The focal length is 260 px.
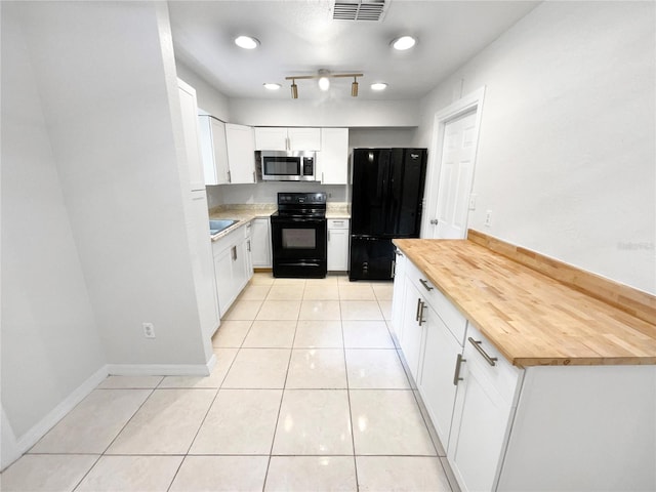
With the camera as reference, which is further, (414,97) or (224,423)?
(414,97)

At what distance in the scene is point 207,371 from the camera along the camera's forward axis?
1.89 meters

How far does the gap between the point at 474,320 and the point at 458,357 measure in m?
0.23

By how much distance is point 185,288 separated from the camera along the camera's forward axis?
5.71 ft

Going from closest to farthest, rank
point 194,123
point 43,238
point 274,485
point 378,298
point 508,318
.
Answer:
point 508,318 < point 274,485 < point 43,238 < point 194,123 < point 378,298

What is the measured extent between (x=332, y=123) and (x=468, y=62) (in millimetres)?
1740

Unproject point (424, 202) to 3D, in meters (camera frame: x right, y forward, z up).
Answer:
(1.21, 3.19, 0.54)

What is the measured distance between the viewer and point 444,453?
137cm

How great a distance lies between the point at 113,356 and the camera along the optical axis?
186 cm

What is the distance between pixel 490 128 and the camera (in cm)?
192

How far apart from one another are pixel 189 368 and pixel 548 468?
2.05m

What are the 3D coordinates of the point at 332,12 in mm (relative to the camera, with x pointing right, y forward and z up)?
(29, 1583, 1443)

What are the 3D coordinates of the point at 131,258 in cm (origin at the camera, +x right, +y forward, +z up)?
(-129, 168, -8)

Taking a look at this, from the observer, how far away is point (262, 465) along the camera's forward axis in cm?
129

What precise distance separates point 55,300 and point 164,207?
832mm

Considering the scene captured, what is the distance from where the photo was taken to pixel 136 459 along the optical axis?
4.33ft

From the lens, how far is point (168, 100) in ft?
4.83

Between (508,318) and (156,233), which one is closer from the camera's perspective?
(508,318)

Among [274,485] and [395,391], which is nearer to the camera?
[274,485]

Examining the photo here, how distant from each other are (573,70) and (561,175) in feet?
1.70

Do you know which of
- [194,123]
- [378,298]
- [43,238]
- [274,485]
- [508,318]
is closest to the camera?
[508,318]

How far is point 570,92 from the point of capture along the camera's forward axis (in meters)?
1.30

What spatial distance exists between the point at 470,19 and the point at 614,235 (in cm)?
156
